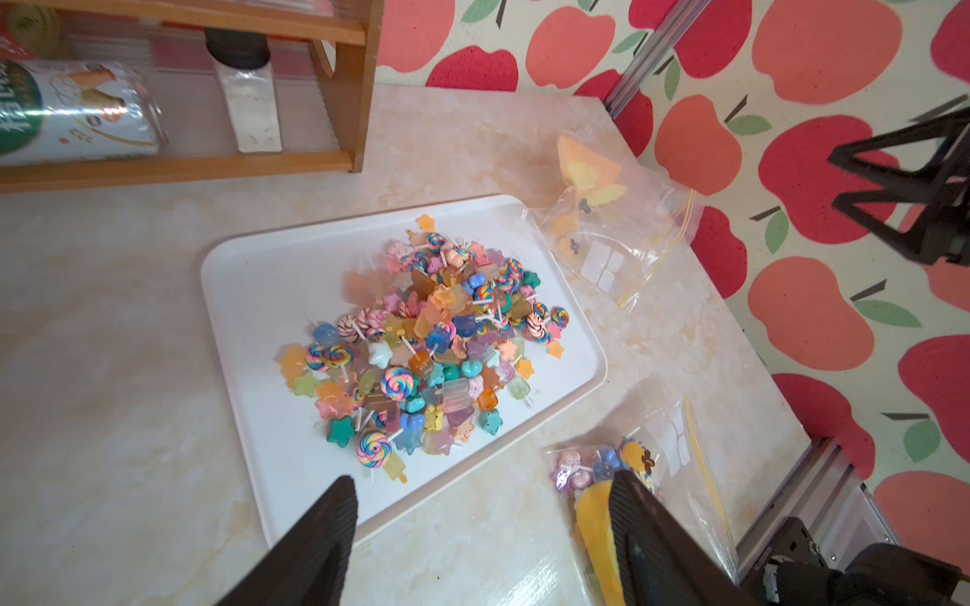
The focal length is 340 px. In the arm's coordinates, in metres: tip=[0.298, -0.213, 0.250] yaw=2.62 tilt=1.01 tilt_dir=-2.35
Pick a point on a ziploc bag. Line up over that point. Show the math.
Ziploc bag: pixel (651, 445)
Spot straight below the gripper: (372, 489)
Offset right in the image ≈ 0.283 m
Offset up in the image ≈ 0.040 m
Image right, in the arm's axes = (cos(yaw), sin(yaw)) = (cos(2.62), sin(2.62)) = (-0.867, 0.498)
Image up, in the arm's axes = (-sin(yaw), cos(yaw)) = (-0.498, -0.867)
Move = offset right × image right + offset up × image up = 0.283 × (-0.867, 0.498) + 0.040 × (-0.498, -0.867) = (-0.265, 0.106) m
Goal = tip + move = (0.298, -0.213) + (-0.265, 0.106) = (0.033, -0.107) m
Length of the move = √((-0.265)² + 0.106²) = 0.285 m
Lined up to begin with (within 0.02 m)? 0.285 ≥ 0.02, so no
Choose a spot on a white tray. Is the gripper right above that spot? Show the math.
White tray: pixel (271, 276)
Spot straight below the gripper: (372, 489)
Offset right in the image ≈ -0.116 m
Offset up in the image ≈ 0.166 m
Image right, in the arm's axes = (cos(yaw), sin(yaw)) = (cos(2.62), sin(2.62)) = (-0.867, 0.498)
Image up, in the arm's axes = (-sin(yaw), cos(yaw)) = (-0.498, -0.867)
Move = offset right × image right + offset up × image up = -0.116 × (-0.867, 0.498) + 0.166 × (-0.498, -0.867) = (0.018, -0.202) m
Goal = tip + move = (0.298, -0.213) + (0.018, -0.202) = (0.316, -0.415) m
Length of the move = √(0.018² + (-0.202)²) = 0.203 m
Lined up (within 0.02 m)? 0.203 ≥ 0.02, so no
